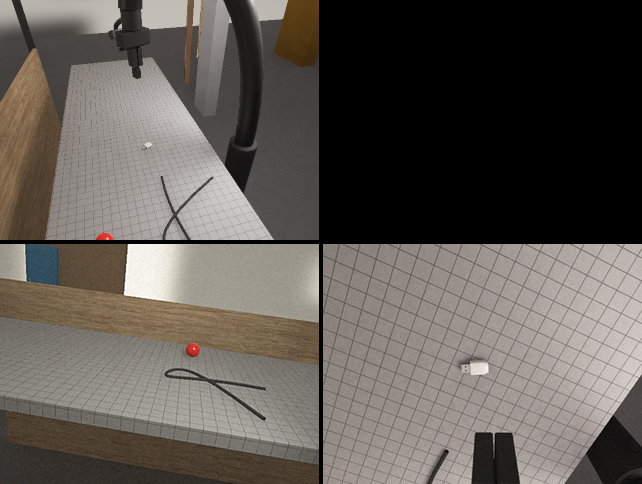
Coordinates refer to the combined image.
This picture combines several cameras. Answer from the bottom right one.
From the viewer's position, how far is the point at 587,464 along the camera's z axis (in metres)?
1.240

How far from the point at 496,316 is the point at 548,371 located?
103mm

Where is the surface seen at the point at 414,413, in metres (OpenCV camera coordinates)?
(-0.097, 0.071, 0.378)

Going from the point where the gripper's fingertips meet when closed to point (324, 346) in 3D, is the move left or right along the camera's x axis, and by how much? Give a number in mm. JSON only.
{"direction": "left", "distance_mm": 209}

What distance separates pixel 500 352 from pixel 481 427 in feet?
0.387

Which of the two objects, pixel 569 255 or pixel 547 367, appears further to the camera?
pixel 547 367

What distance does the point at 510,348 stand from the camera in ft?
1.132

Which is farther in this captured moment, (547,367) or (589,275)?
(547,367)

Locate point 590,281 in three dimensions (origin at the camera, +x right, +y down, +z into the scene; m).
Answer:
(0.130, -0.099, 0.316)

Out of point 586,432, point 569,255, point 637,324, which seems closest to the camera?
point 569,255

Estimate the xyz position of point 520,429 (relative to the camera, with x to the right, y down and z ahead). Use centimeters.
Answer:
(5.6, 9.6, 38.9)

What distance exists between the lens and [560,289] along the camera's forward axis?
0.320 metres

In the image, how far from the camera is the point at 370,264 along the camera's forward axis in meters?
0.308

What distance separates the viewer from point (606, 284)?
0.318 metres

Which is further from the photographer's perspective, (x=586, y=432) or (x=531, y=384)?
(x=586, y=432)

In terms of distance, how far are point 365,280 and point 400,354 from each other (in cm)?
9.8

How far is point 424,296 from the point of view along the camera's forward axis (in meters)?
0.321

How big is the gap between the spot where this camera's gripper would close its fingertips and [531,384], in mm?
254

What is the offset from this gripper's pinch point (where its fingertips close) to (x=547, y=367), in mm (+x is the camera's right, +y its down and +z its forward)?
(83, -35, 238)

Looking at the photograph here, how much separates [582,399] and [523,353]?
0.367ft

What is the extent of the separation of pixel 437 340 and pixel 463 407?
4.07 inches

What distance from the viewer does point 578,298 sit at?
323 millimetres

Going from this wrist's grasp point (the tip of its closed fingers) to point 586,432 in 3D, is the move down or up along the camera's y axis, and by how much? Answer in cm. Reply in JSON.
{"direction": "down", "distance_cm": 6.2}

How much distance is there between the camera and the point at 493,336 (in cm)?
33.9

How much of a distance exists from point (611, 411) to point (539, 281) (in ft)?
0.698

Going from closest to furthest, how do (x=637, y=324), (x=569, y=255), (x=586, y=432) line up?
1. (x=569, y=255)
2. (x=637, y=324)
3. (x=586, y=432)

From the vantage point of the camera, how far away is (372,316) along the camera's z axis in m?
0.329
